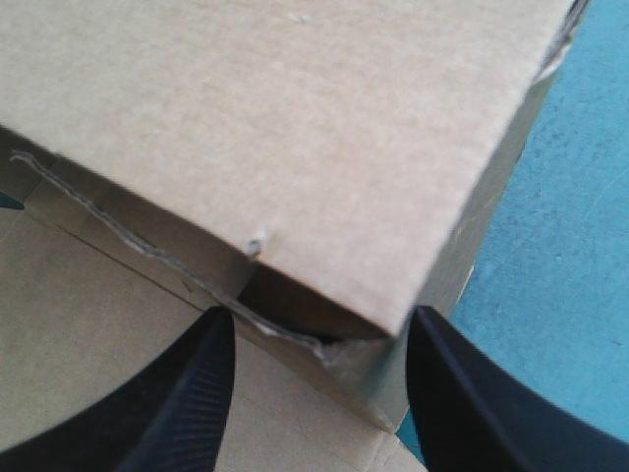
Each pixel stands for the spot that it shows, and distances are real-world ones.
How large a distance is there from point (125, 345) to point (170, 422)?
0.237 metres

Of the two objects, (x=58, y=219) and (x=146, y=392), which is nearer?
(x=146, y=392)

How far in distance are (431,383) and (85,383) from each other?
25.0 centimetres

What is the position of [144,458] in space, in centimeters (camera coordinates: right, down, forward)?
(-2.1, 3.1, 6.3)

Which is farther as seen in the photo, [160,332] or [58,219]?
[58,219]

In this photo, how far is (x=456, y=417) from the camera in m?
0.086

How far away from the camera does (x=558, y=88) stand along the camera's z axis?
29.7 centimetres

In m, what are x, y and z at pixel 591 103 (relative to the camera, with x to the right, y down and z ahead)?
(0.165, -0.065, 0.290)

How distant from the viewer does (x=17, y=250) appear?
12.77 inches

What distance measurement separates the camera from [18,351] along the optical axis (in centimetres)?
29.9

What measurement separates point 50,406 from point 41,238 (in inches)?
4.22

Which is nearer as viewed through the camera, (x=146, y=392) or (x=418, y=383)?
(x=146, y=392)

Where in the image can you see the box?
[275, 118]

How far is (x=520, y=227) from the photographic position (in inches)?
10.72

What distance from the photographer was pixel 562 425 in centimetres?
7.1

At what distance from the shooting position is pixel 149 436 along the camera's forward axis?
67 mm

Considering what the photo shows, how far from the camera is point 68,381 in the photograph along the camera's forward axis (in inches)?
11.27

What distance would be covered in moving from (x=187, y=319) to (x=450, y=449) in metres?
0.223
